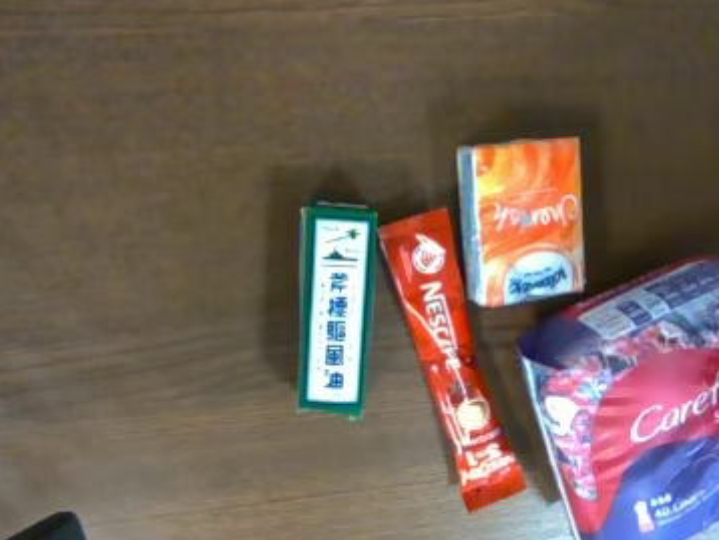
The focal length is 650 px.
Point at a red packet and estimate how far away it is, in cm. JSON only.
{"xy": [416, 239], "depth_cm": 31.0}
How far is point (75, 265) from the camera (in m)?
0.30
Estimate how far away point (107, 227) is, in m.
0.30
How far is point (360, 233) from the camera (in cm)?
29.0
